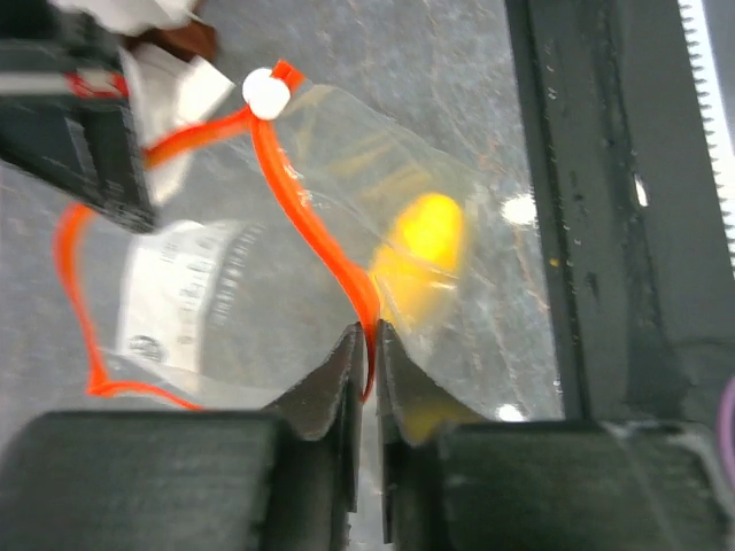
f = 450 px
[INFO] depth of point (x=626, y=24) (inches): 14.8
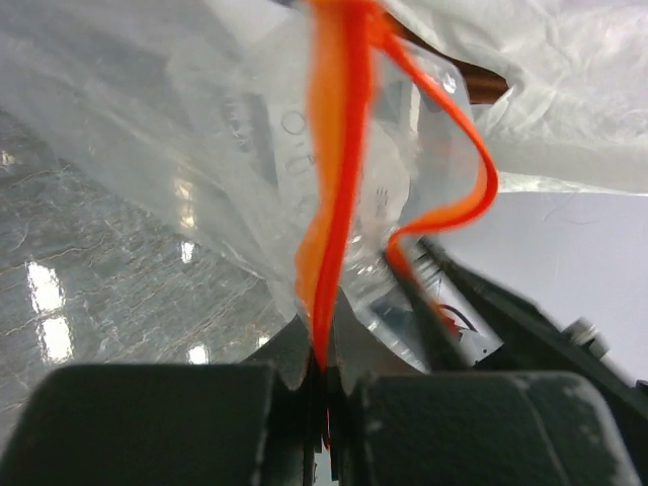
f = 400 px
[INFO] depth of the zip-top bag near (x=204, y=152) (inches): 12.3
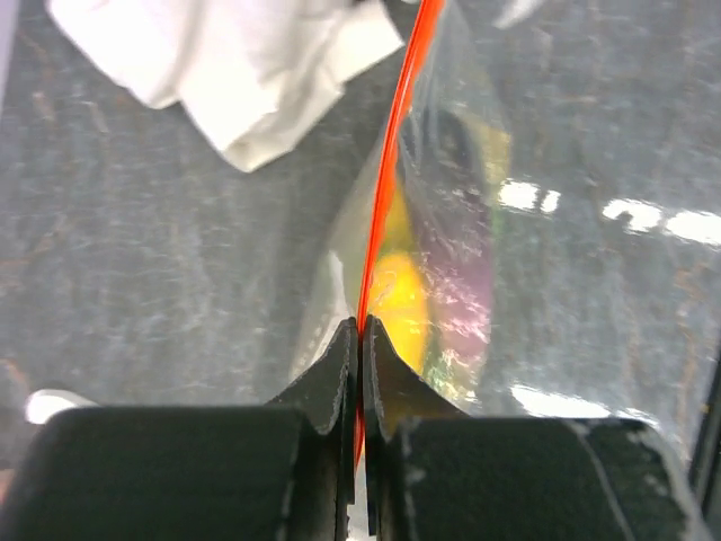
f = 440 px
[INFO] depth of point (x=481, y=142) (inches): 14.4
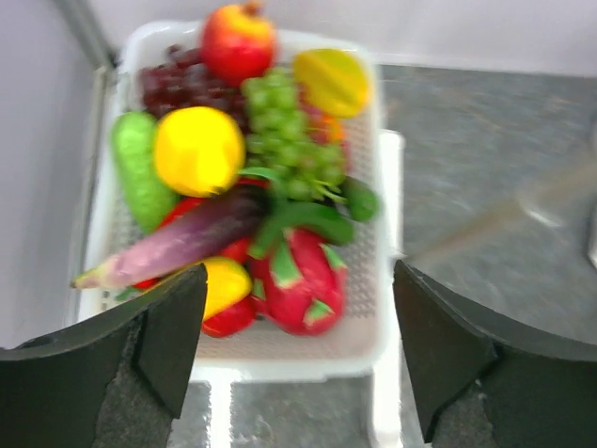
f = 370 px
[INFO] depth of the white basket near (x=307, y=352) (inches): 13.2
